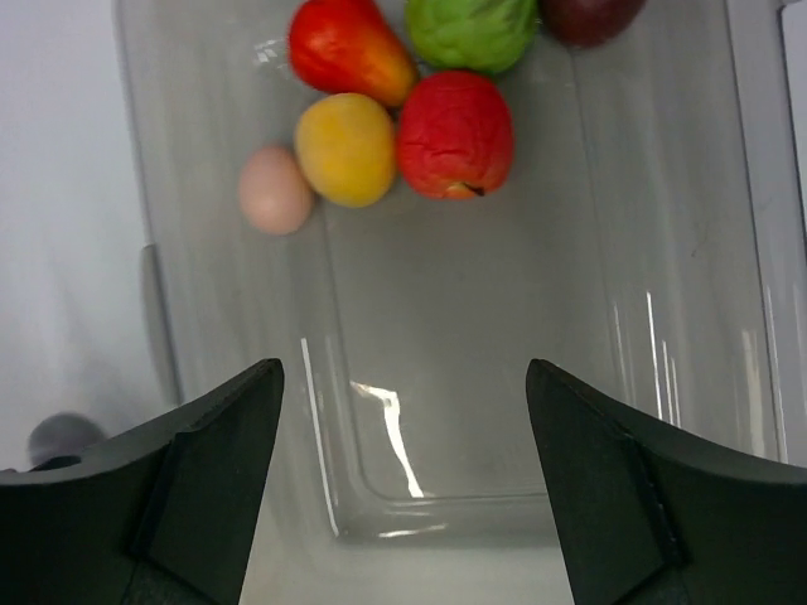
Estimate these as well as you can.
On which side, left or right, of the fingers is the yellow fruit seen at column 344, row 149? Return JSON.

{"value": "left"}

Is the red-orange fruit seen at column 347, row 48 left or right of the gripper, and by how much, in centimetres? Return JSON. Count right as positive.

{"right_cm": -3.2}

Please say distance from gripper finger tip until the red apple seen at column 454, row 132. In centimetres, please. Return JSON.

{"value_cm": 15.4}

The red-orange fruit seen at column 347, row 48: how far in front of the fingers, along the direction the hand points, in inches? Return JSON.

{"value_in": 8.2}

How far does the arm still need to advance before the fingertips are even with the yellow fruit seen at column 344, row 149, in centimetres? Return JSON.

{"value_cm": 16.0}

